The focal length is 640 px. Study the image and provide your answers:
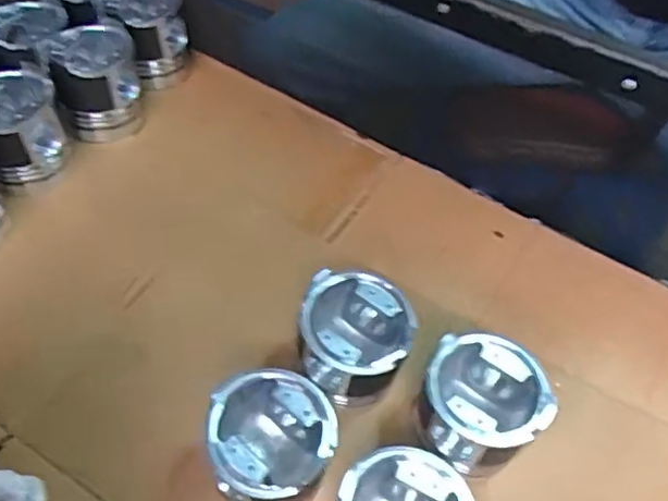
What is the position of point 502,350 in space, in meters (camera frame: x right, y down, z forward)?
(0.142, 0.084, 0.544)

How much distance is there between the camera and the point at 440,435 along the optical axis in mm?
525

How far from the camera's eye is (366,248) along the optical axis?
725 mm

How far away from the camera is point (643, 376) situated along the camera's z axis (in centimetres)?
64.5

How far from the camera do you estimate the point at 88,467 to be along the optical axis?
0.560m

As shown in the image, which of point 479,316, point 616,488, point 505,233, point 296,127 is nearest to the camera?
point 616,488

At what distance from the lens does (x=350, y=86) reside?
0.885 m

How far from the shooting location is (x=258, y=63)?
3.076 ft

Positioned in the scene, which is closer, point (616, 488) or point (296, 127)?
point (616, 488)

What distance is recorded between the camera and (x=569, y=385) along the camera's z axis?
637 mm

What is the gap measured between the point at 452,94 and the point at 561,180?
17.9cm

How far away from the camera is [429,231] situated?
740 millimetres

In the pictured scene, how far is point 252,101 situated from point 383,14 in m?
0.225

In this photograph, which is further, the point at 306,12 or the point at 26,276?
the point at 306,12

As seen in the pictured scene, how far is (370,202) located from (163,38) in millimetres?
335

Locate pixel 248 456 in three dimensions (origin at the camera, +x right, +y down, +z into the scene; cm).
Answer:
(-6.4, 15.5, 47.6)

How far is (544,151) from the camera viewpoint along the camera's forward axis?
790 millimetres

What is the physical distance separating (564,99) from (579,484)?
46.9 centimetres

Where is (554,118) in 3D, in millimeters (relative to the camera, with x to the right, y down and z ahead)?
(287, -172, 845)

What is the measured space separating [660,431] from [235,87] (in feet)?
2.063

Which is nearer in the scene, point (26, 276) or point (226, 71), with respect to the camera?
point (26, 276)

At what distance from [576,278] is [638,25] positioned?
27.5 cm

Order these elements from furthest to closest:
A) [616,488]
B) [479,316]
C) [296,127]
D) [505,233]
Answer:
[296,127], [505,233], [479,316], [616,488]
